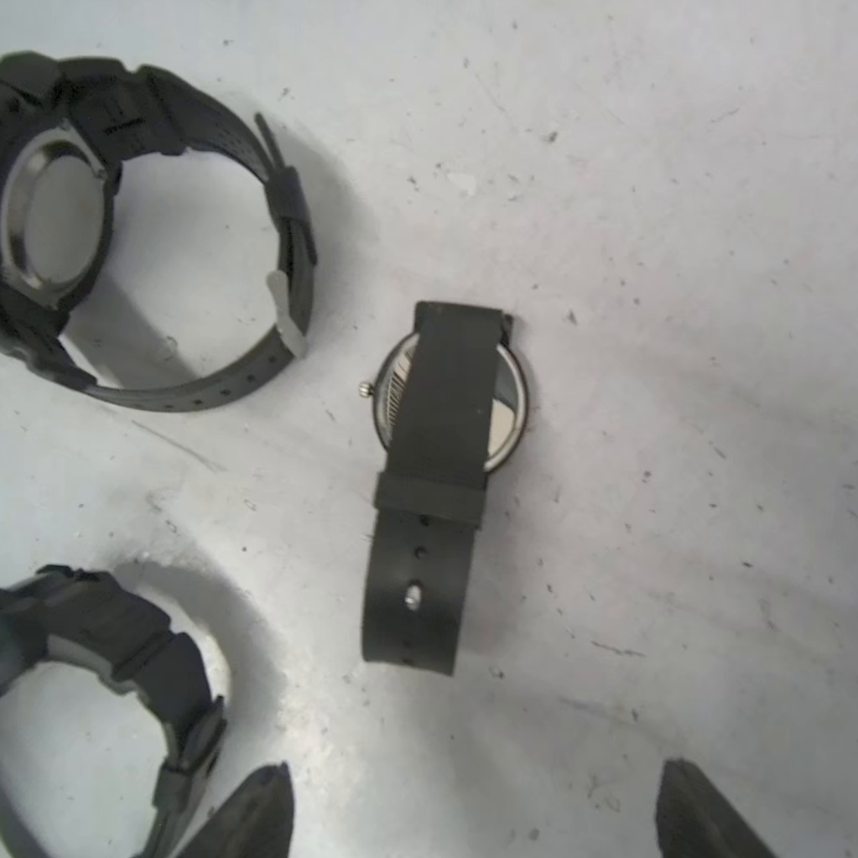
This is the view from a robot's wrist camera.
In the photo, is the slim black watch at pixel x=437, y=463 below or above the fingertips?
In the photo, the slim black watch at pixel x=437, y=463 is above the fingertips.
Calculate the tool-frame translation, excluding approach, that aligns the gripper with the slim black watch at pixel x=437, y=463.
In the gripper's own frame, pointing the fingers straight at the slim black watch at pixel x=437, y=463 calls for a shift of 0.3 inches to the left and 1.5 inches up.
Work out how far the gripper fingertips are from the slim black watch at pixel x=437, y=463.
Distance from the claw tips to the slim black watch at pixel x=437, y=463 is estimated at 2.3 inches.
